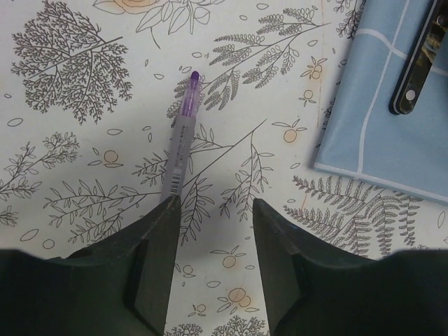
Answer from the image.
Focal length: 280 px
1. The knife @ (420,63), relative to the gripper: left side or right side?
right
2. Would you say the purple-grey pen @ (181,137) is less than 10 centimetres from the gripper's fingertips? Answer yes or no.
yes
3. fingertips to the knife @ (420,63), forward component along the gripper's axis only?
7.4 centimetres
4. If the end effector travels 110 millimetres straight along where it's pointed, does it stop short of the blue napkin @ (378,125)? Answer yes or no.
no
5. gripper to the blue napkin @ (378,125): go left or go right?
right
